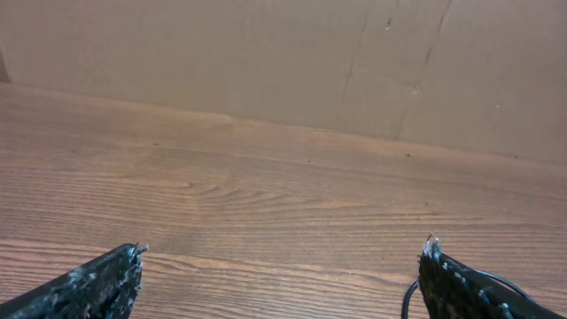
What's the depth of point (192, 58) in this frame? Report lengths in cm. Approximately 55.3 cm
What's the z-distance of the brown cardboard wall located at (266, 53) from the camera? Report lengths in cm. Approximately 55.4 cm
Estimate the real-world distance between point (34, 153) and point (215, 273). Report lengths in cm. Approximately 32.2 cm
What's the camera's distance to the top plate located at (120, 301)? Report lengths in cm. Not in frame
